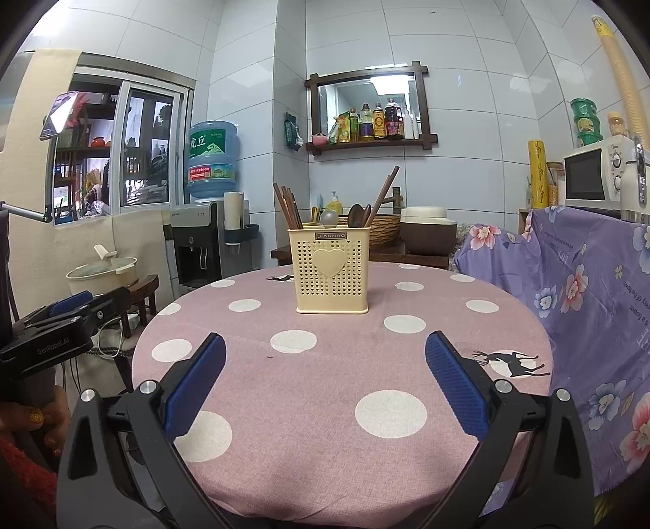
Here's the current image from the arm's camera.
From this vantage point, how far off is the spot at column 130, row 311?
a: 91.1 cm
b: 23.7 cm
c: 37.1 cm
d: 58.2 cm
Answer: d
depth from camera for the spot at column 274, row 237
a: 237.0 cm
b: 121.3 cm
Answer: b
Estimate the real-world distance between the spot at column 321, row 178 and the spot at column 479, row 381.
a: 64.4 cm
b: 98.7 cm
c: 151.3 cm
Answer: c
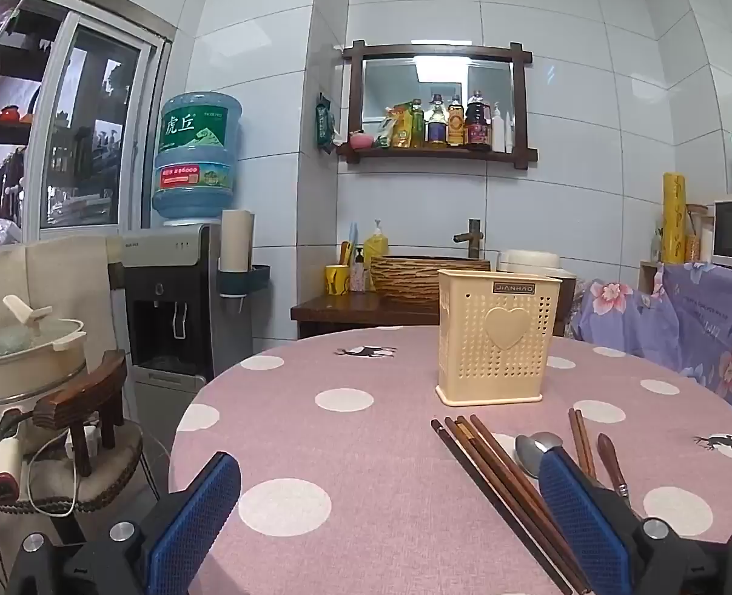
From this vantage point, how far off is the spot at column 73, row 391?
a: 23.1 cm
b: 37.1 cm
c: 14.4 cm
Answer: b
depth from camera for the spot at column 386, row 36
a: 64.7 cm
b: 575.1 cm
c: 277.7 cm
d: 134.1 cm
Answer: d
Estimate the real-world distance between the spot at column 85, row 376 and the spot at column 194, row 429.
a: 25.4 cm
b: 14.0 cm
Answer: a
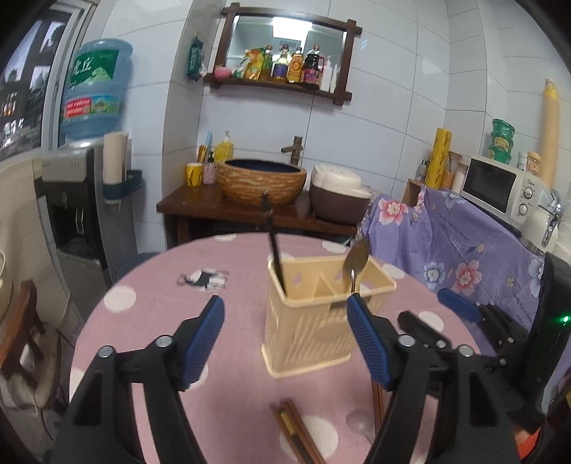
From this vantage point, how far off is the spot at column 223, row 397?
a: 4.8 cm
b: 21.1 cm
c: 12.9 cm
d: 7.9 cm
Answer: b
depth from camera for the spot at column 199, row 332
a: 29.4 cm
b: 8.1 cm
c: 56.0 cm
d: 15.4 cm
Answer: b
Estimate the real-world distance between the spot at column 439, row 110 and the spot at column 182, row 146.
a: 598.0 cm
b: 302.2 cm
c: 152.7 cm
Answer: c
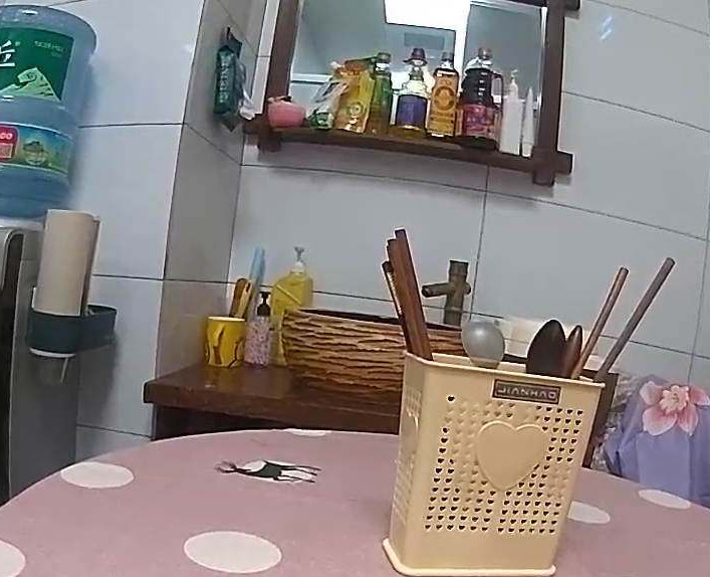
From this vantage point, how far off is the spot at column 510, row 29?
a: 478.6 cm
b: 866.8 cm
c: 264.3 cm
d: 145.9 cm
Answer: d
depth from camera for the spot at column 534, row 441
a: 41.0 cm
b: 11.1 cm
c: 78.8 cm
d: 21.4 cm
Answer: a
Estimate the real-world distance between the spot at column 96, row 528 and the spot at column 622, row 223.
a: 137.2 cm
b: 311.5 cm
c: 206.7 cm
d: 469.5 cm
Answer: a
